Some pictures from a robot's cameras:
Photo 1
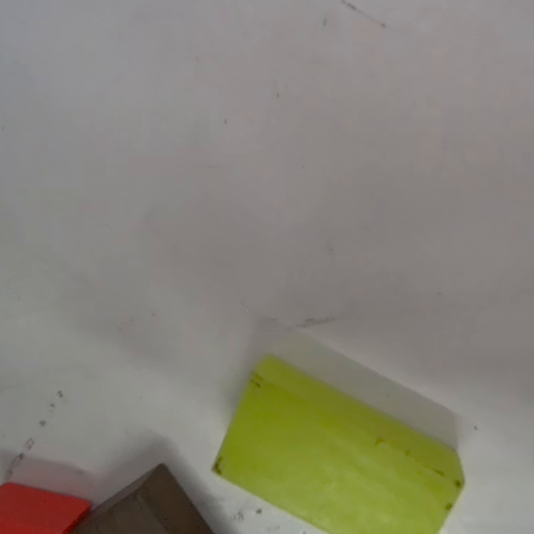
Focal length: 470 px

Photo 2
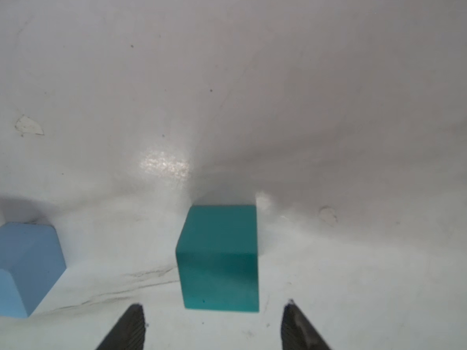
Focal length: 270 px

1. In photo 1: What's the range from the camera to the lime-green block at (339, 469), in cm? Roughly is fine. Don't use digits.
twelve centimetres
